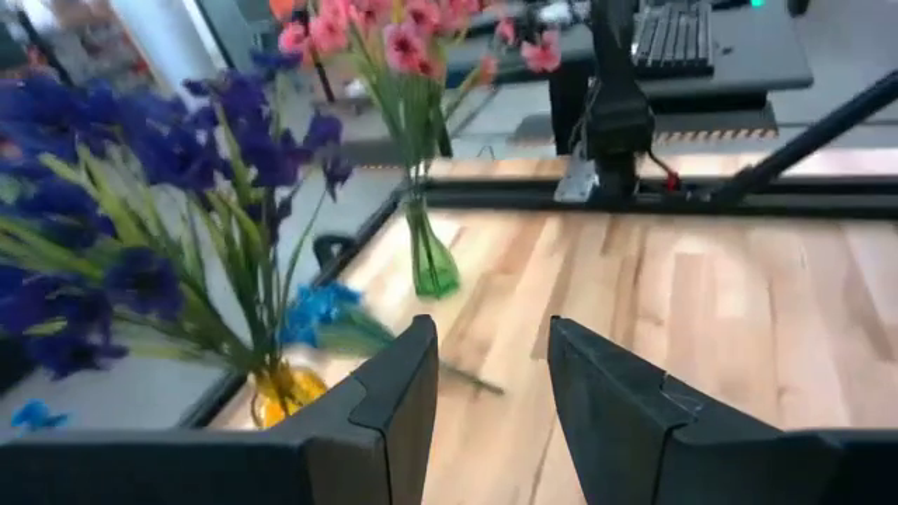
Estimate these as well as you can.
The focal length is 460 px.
If this photo were rotated a quarter turn clockwise, would the purple flower near (142, 285) end up below or above the yellow vase?
Above
Which of the purple flower near (142, 285) or the yellow vase sits with a smaller gap to the image's upper border?
The purple flower
If the purple flower near (142, 285) were stacked directly on top of the yellow vase, which way would the purple flower near (142, 285) have to shift sideways in the image: left or right?
Right
